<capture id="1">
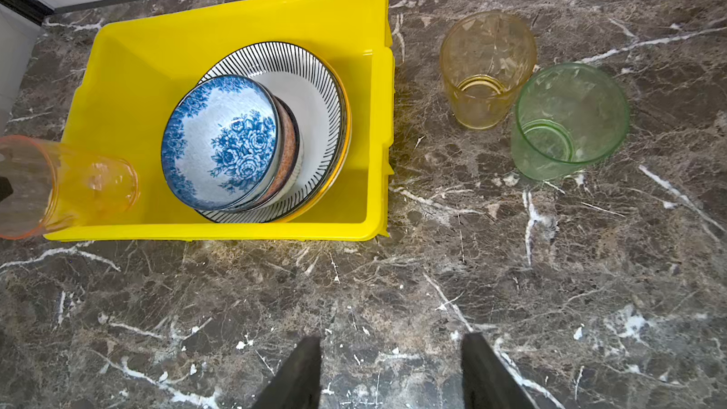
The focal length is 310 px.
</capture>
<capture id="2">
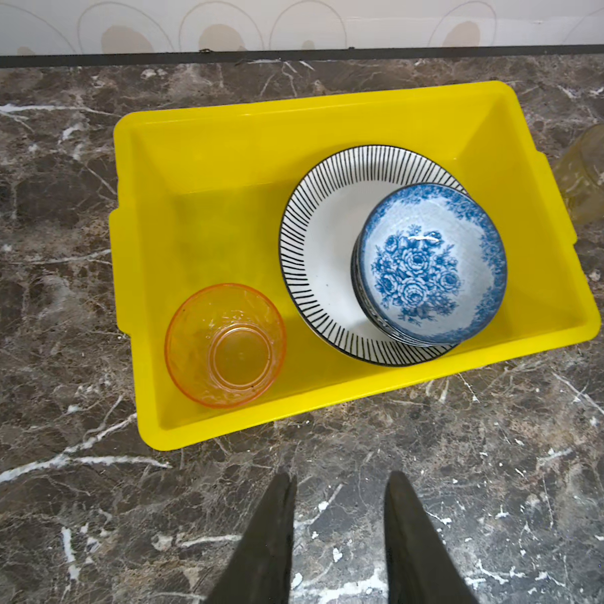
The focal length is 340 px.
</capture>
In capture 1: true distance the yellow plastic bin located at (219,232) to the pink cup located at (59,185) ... 140 millimetres
